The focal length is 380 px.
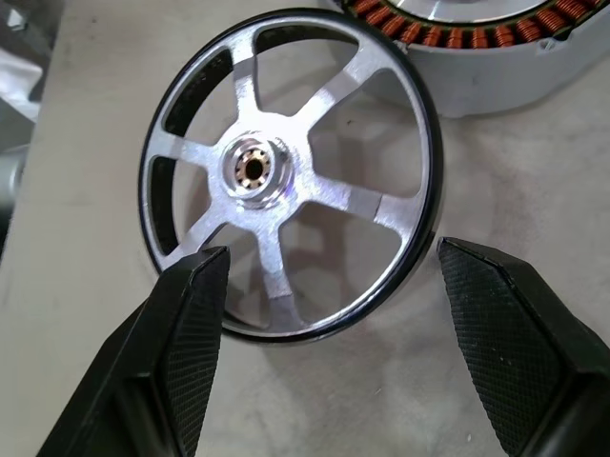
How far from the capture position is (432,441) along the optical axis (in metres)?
0.094

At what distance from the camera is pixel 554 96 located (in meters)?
0.108

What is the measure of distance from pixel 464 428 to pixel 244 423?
6.0cm

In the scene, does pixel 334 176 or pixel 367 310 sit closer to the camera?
pixel 367 310

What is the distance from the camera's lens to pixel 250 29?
0.335 feet

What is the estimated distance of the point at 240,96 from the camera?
0.340 ft

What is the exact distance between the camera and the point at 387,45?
9.2cm

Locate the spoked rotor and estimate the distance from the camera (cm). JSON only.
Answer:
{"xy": [287, 182], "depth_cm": 10.0}

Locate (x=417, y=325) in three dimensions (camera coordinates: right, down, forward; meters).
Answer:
(0.031, 0.027, 0.102)

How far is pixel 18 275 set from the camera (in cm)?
15.0

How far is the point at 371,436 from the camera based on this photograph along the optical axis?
0.099 meters

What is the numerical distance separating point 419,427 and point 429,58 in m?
0.098

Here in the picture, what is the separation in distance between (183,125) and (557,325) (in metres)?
0.108

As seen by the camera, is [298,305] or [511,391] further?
[298,305]

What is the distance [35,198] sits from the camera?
0.524ft

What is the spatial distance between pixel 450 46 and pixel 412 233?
0.055m

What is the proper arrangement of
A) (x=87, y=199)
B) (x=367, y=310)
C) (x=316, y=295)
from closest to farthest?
(x=367, y=310) < (x=316, y=295) < (x=87, y=199)

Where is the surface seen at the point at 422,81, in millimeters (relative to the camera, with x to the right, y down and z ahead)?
(28, -34, 90)
